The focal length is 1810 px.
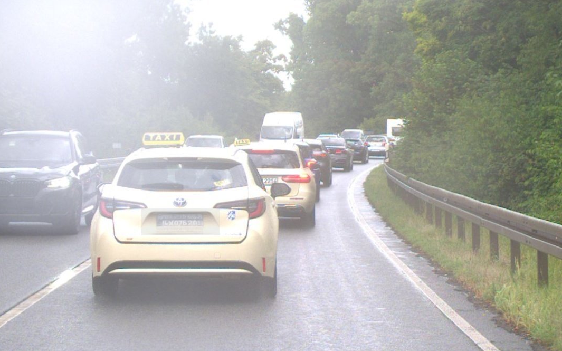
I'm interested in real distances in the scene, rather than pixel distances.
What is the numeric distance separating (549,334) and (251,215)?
3.55 metres

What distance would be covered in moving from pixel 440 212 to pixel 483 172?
14.7 ft

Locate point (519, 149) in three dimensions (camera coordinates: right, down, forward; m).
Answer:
(4.53, -0.50, 34.43)

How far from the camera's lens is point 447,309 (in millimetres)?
16530

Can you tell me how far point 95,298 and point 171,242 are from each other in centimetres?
107

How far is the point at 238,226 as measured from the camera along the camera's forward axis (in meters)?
16.1

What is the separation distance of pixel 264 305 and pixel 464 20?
43800mm

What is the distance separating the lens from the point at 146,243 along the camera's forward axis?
1612 cm

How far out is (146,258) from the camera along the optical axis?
52.8ft

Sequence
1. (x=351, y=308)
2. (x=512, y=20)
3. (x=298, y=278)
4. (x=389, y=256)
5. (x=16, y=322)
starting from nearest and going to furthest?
(x=16, y=322)
(x=351, y=308)
(x=298, y=278)
(x=389, y=256)
(x=512, y=20)

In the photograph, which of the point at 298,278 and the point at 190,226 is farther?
the point at 298,278

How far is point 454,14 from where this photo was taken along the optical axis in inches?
2340

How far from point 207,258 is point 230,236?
295 millimetres

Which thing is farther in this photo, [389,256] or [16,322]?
[389,256]

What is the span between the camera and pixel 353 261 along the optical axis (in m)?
22.6

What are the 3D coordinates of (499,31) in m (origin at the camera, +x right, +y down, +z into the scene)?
(7.15, -4.66, 59.15)

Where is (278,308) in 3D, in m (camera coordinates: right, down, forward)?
(-0.02, 1.20, 16.40)

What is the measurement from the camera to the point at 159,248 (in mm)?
16044

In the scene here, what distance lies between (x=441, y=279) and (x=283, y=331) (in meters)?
5.85

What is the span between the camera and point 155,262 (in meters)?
16.0

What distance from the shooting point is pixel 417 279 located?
65.0ft

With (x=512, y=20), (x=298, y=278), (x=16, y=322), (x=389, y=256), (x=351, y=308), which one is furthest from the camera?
(x=512, y=20)
